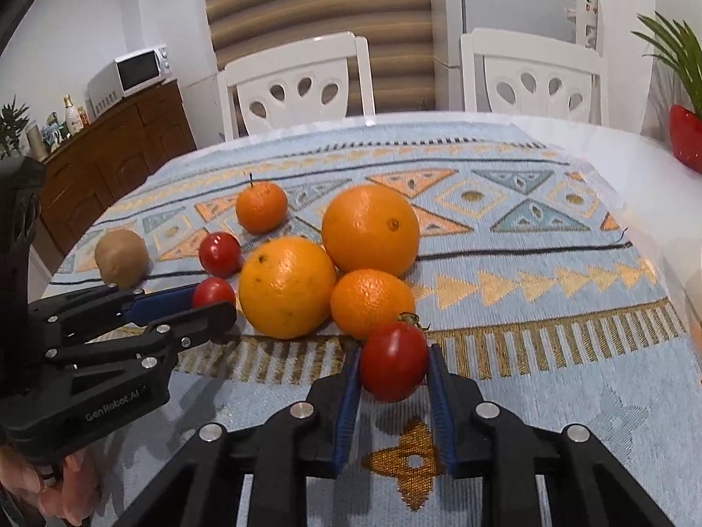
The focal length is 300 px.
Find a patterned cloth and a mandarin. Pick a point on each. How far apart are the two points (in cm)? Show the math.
Patterned cloth: pixel (535, 294), depth ~ 16.9 cm
Mandarin: pixel (368, 223), depth ~ 15.6 cm
Difference across the image ~ 10.5 cm
Depth difference = 16.9 - 15.6 = 1.3 cm
Straight-line distance = sqrt(difference across the image**2 + depth difference**2) = sqrt(10.5**2 + 1.3**2) = 10.6 cm
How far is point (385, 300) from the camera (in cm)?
13.5
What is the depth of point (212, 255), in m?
0.187
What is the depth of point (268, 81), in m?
0.547
